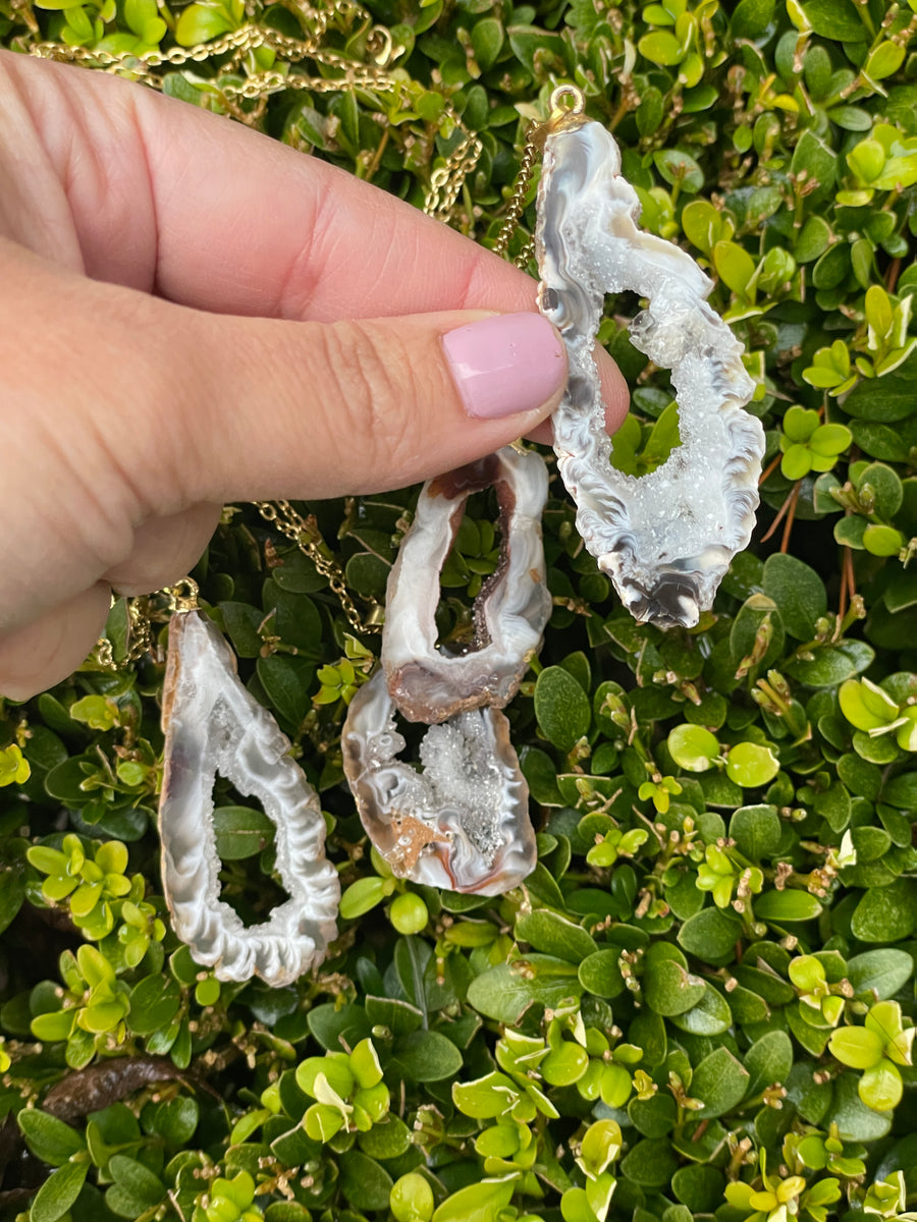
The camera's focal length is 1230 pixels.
> Which one is closer to the lens, the surface at <326, 418> or the surface at <446, 18>, in this image?
the surface at <326, 418>
> How much distance lies between the teardrop shaped geode pendant at pixel <189, 817> and the surface at <446, 18>, point to point in cm?
12.8 cm
> Determine whether the teardrop shaped geode pendant at pixel <189, 817> is located at a distance greater than 8 cm from the camera.
yes
> I want to know how far the druzy crystal pendant at pixel <679, 336> is from the camera. Answer in cm.
16.1 cm
> What distance is the surface at <752, 111> from the camera at in cm?
18.4 cm
